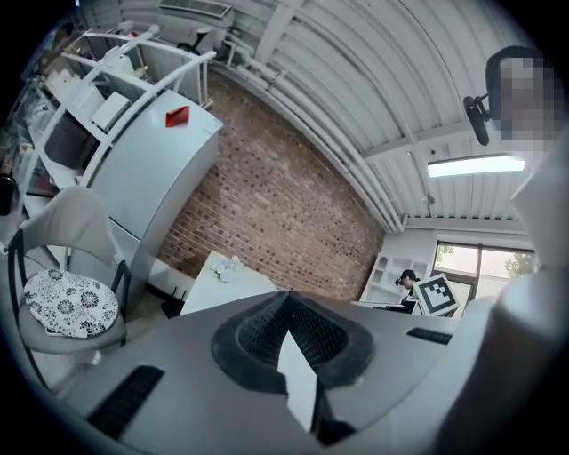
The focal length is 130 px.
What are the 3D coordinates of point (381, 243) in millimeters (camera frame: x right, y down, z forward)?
(2193, 450, 2729)

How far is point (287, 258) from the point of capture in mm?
1624

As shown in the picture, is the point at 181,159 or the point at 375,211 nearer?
the point at 181,159

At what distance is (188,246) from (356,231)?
2.434 m

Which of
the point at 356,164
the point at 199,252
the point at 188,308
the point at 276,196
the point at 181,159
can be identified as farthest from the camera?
the point at 356,164

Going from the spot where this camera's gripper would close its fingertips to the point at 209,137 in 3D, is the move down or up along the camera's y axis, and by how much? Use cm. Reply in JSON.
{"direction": "up", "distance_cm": 57.8}

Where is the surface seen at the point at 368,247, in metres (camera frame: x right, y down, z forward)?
(1.632, 0.461, 2.443)

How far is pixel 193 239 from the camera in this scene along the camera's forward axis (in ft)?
3.752

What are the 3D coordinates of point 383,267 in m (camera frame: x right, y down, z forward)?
(1.911, 0.863, 2.266)

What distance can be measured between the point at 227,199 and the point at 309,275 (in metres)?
1.439

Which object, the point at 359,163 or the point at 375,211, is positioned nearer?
the point at 359,163

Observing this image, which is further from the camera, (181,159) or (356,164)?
(356,164)

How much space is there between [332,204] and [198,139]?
1.787 meters

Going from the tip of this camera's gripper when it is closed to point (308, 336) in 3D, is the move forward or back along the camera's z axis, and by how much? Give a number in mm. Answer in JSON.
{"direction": "back", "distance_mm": 32}

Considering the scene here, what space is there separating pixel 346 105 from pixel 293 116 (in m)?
0.702

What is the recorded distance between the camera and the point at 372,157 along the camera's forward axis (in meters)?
1.591

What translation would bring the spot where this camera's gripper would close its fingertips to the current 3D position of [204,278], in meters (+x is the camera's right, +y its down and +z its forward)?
(-0.398, 0.202, 0.442)

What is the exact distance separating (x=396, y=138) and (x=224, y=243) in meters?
2.473

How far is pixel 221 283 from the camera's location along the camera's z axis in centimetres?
60.8

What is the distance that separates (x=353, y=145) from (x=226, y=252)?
7.579ft

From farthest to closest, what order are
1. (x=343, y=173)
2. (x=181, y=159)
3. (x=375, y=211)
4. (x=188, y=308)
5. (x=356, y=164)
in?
(x=375, y=211) > (x=343, y=173) > (x=356, y=164) > (x=181, y=159) > (x=188, y=308)

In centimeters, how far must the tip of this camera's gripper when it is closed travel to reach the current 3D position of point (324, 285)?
211.1

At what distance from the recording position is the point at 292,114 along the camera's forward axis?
1.355 m

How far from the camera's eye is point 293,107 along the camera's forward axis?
127.5 centimetres

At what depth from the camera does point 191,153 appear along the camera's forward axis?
24.33 inches

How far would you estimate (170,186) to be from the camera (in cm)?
58.3

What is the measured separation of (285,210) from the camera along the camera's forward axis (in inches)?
62.54
